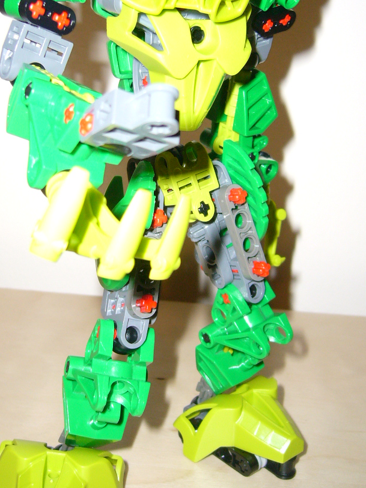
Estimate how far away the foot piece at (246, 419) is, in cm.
26.8
